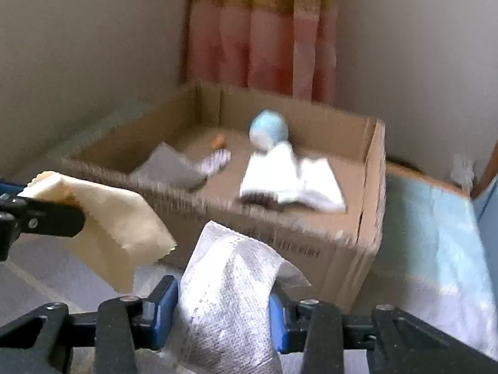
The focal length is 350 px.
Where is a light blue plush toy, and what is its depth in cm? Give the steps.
Position in the image: (269, 129)
Endpoints: (250, 140), (284, 119)
Span in pixels = √((284 - 250)² + (140 - 119)²) = 40 px
Actual span ≈ 4.8 cm
Distance = focal length × actual span / span in pixels = 350 × 4.8 / 40 = 42.0 cm
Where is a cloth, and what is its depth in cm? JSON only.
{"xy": [264, 8], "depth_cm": 63.6}
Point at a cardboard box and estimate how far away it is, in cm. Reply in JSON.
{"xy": [333, 248], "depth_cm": 20.9}
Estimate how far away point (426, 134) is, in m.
1.005
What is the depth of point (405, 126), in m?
1.021
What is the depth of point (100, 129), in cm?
48.4
